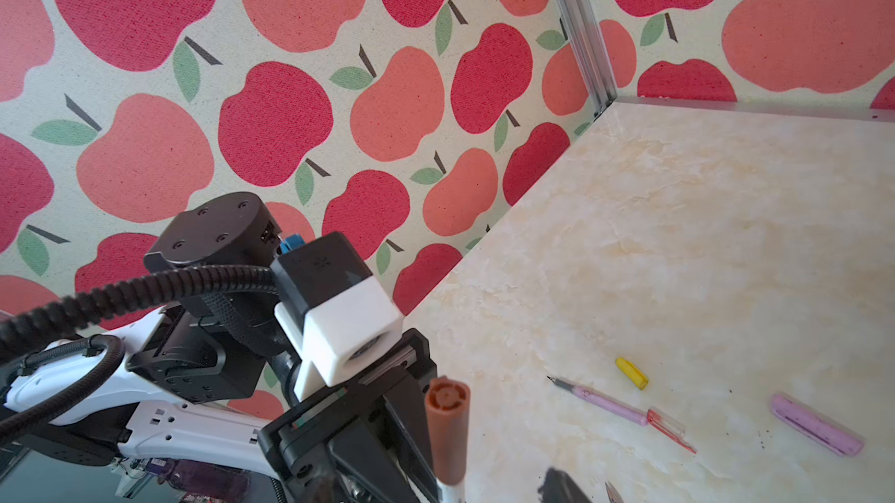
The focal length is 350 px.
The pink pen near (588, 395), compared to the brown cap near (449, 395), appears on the right side in the image.
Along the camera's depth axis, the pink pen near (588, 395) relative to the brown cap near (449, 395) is farther.
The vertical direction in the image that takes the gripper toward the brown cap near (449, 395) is up.
